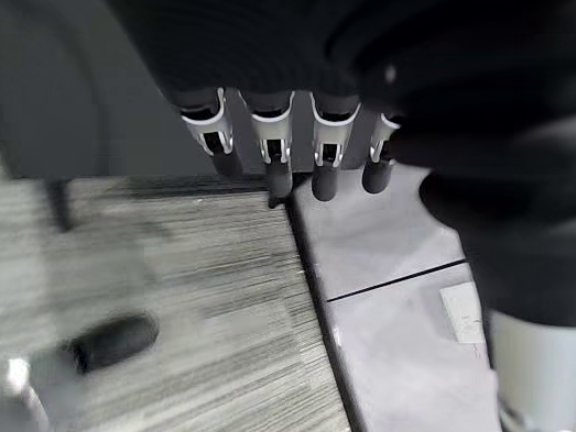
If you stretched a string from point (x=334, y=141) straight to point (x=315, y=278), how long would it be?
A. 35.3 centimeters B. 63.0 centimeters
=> B. 63.0 centimeters
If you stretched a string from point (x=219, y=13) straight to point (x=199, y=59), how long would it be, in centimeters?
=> 1.6 centimeters
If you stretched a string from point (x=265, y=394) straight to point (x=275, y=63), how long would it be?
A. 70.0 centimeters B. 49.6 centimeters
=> A. 70.0 centimeters
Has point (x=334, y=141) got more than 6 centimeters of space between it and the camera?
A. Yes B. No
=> A. Yes
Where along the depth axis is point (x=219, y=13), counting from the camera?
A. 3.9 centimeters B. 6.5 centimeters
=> B. 6.5 centimeters
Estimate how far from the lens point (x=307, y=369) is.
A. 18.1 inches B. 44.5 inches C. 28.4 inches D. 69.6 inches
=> C. 28.4 inches
